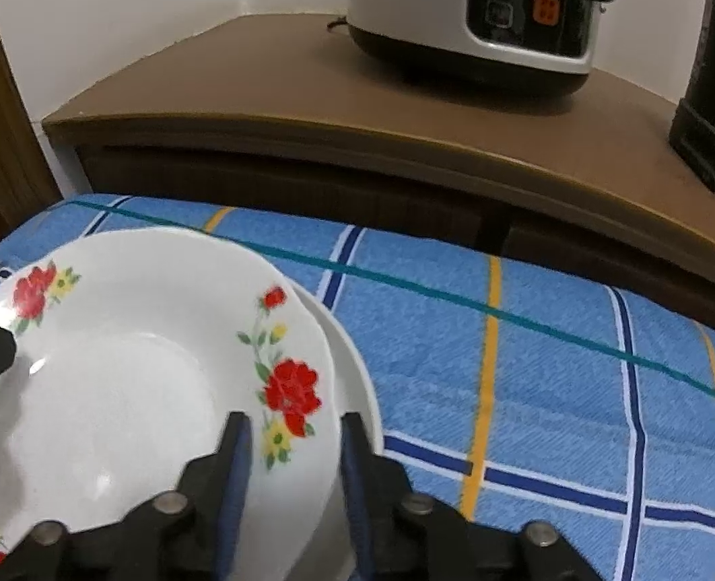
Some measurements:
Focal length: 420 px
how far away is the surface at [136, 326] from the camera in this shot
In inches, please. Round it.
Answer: 6 inches.
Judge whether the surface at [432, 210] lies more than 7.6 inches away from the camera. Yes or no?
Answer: Yes.
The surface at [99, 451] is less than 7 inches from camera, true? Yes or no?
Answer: Yes.
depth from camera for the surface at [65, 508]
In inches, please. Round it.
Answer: 4 inches.
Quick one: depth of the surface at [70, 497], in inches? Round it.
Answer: 4 inches.
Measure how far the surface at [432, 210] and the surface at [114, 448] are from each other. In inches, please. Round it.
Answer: 9 inches.
